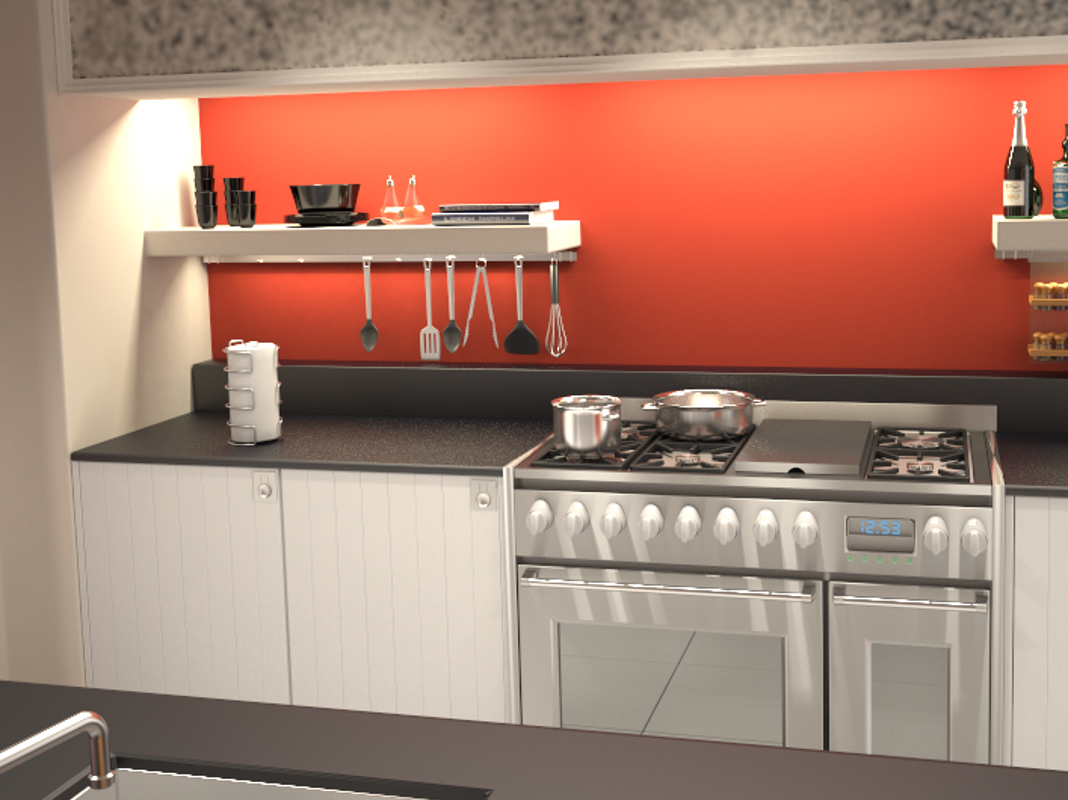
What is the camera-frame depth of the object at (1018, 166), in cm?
375.6
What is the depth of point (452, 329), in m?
4.46
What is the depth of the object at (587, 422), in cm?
377.2
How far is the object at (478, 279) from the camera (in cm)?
444.8
